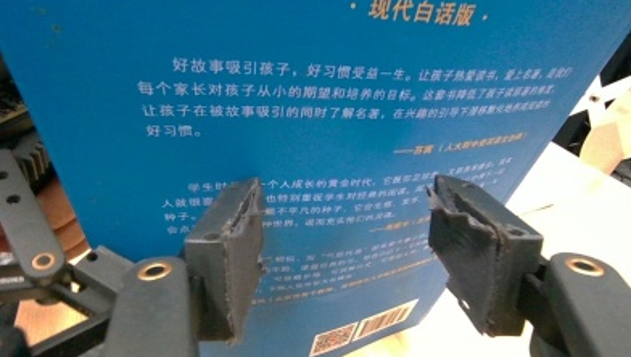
[INFO] front-most of the spot at (506, 42), the spot at (511, 145): the spot at (506, 42)
[INFO] the back cover at (300, 87) distance to camera: 9.7 cm
[INFO] the spot at (102, 209) distance from lens: 10.0 cm
[INFO] depth of the spot at (456, 184): 9.3 cm
